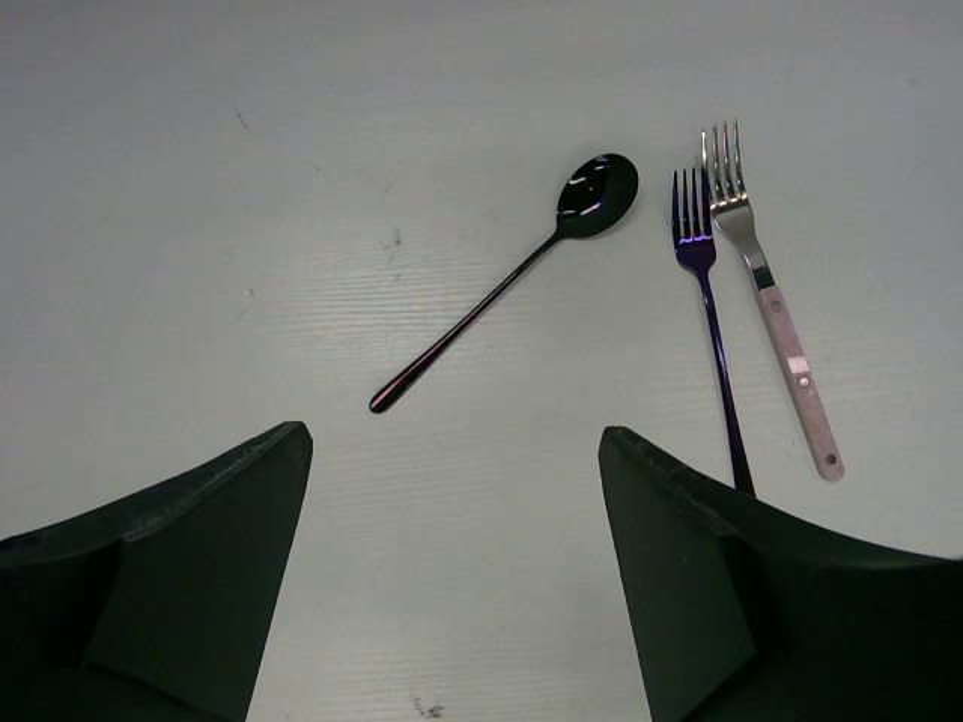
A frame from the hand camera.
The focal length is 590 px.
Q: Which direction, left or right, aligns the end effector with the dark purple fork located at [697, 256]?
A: right
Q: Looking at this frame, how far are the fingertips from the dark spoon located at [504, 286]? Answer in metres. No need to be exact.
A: 0.21
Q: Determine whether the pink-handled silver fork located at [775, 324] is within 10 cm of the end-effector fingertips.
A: no
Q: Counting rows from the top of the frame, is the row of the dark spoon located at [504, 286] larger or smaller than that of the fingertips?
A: smaller
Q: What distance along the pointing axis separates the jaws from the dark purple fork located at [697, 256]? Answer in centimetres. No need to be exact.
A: 19
